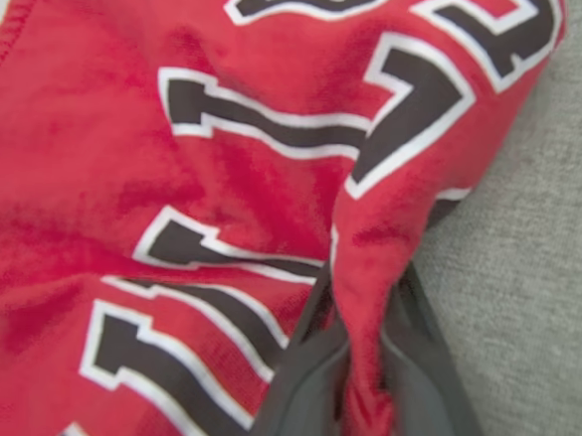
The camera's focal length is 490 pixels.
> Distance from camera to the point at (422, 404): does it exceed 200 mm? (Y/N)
N.
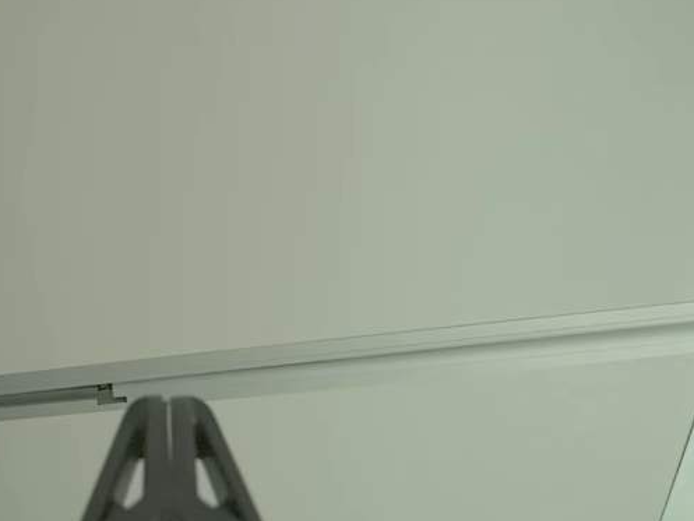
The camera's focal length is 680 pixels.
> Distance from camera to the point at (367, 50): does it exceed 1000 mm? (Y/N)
N.
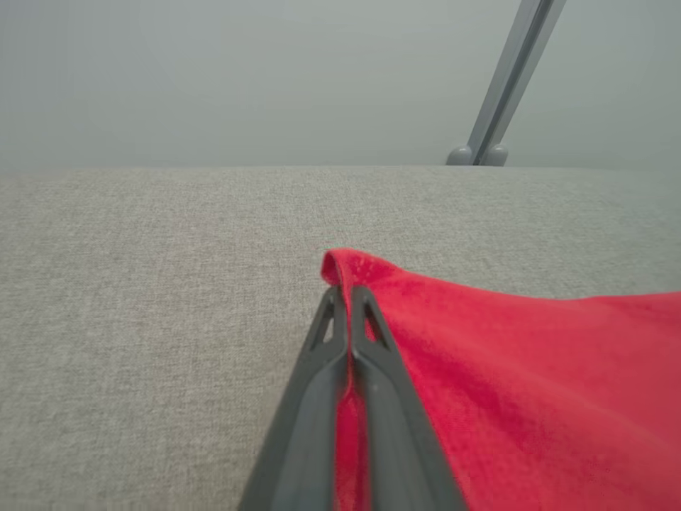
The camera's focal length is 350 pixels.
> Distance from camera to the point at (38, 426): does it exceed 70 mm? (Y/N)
Y.
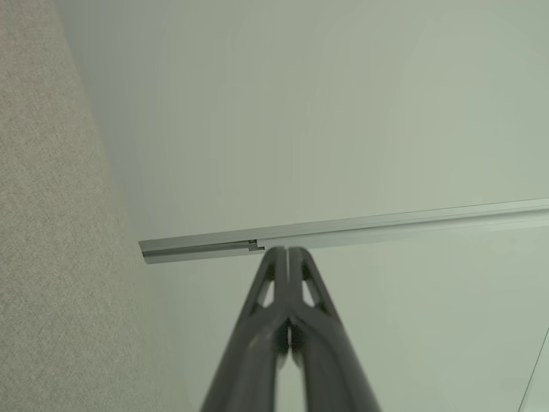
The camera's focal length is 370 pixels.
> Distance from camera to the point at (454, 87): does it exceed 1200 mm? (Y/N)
N.
